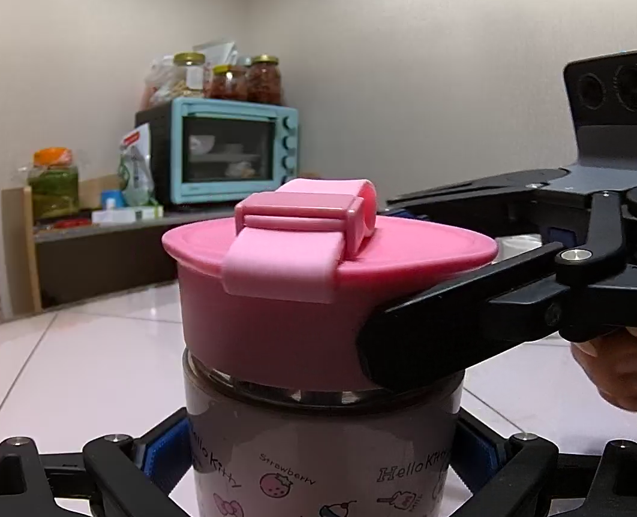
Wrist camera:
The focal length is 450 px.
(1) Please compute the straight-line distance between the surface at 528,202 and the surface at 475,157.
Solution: 38.1 inches.
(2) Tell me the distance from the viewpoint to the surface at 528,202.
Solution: 6.4 inches.
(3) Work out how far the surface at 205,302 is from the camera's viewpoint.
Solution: 3.5 inches.
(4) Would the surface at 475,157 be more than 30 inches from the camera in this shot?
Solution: Yes.
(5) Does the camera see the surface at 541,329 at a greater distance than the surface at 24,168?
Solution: No.
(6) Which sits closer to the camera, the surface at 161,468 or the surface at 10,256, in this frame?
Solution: The surface at 161,468.
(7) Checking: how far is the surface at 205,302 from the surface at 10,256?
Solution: 48.1 inches.
